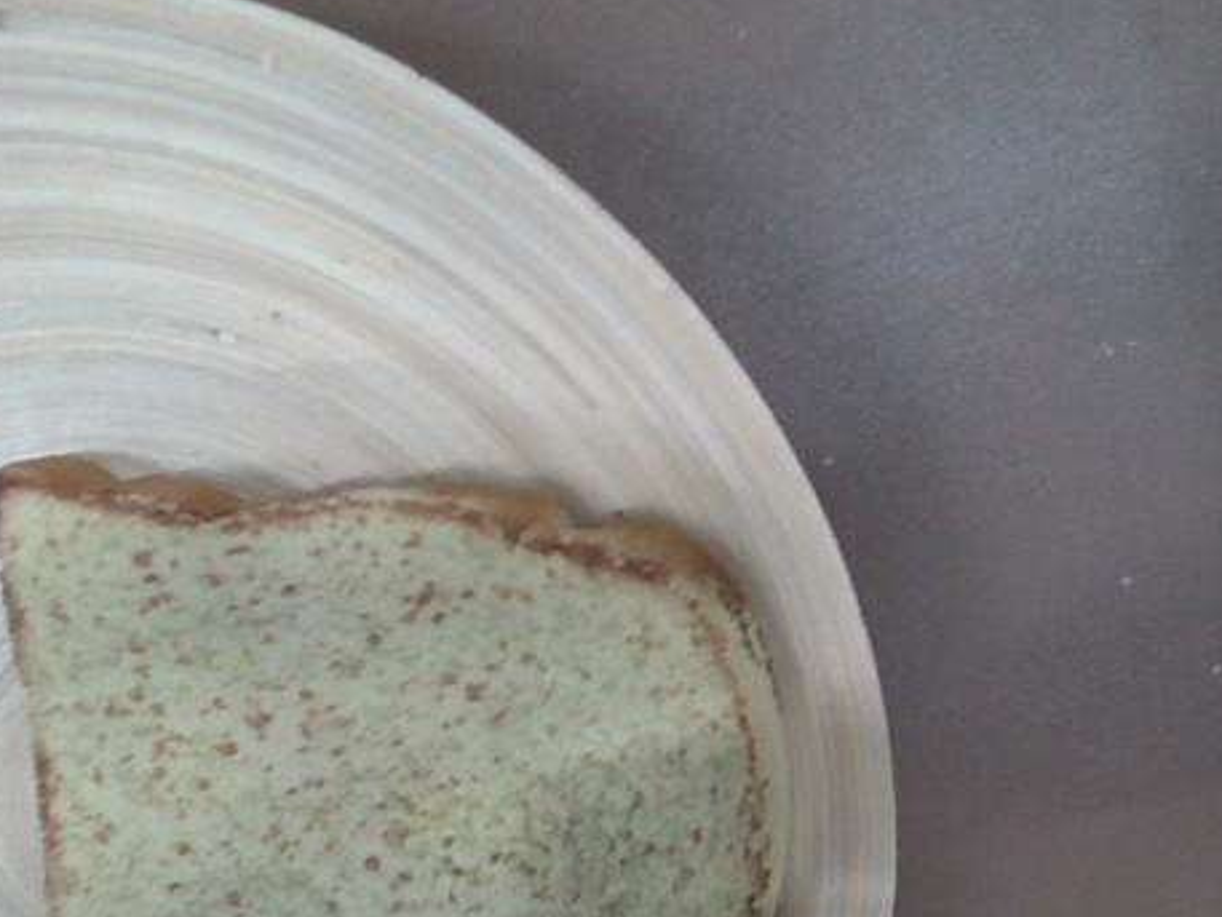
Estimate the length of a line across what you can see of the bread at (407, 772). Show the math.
True span ~ 14.2 cm
Opposite edges: (35, 748), (784, 797)
Span in the image = sqrt((784 - 35)**2 + (797 - 748)**2) = 751 px
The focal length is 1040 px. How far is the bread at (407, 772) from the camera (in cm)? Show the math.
Distance from the camera = focal length * true span / span in the image = 1040 * 14.2 / 751 = 19.7 cm
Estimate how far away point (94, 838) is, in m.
0.198
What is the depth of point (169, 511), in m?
0.181
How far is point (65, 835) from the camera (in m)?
0.198
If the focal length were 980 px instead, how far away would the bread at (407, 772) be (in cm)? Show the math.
Distance from the camera = focal length * true span / span in the image = 980 * 14.2 / 751 = 18.5 cm
